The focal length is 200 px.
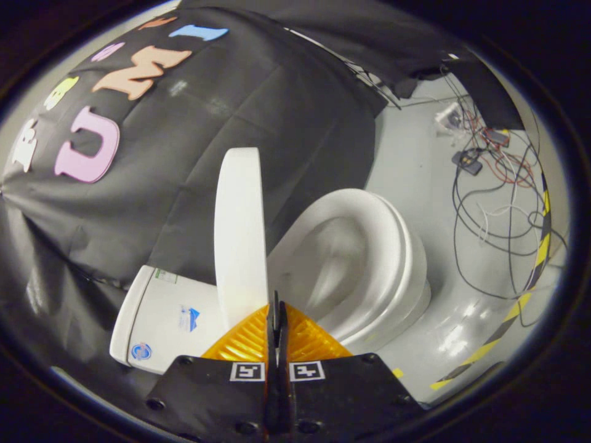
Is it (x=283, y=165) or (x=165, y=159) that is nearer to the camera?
(x=165, y=159)

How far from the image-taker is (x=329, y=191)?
786 millimetres

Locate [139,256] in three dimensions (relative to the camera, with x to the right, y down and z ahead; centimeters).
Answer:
(-56.5, 14.3, 56.3)

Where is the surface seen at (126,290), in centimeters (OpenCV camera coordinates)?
(-59.7, 27.8, 48.7)

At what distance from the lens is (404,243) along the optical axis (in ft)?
0.715

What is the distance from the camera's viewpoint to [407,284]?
200 millimetres

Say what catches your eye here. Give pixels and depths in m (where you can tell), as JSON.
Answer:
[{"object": "bowl", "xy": [354, 265]}, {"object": "tank", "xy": [161, 320], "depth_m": 0.294}]

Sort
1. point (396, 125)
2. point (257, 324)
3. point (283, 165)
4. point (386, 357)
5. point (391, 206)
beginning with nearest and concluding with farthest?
point (257, 324) → point (391, 206) → point (386, 357) → point (283, 165) → point (396, 125)

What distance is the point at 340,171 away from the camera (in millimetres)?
785

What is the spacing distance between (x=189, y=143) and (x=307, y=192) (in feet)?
1.535

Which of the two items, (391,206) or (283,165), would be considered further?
(283,165)

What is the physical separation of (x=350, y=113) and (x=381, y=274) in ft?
2.723

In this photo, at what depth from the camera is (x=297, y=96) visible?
24.65 inches

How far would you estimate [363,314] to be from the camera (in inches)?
7.98

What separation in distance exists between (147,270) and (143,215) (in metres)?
0.264

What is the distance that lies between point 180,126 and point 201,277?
0.631 meters

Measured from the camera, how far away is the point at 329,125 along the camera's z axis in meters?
0.713

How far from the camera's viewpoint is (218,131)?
0.566 meters
